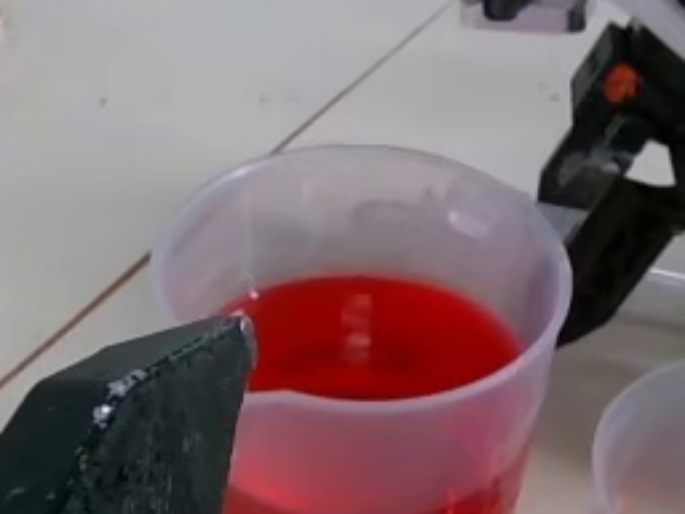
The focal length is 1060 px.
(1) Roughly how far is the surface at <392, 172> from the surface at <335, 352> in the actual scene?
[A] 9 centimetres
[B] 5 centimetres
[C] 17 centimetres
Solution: [B] 5 centimetres
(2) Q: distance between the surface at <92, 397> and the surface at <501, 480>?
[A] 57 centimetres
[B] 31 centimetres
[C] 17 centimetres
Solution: [C] 17 centimetres
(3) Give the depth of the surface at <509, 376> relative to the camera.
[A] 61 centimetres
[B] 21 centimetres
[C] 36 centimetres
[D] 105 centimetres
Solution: [B] 21 centimetres
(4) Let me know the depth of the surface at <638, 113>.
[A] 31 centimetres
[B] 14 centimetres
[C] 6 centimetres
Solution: [A] 31 centimetres
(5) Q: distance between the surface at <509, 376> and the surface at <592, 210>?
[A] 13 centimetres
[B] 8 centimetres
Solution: [A] 13 centimetres
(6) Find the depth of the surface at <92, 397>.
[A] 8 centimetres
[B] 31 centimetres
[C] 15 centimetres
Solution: [A] 8 centimetres
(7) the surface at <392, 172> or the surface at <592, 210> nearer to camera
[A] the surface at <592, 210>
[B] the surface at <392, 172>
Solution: [B] the surface at <392, 172>
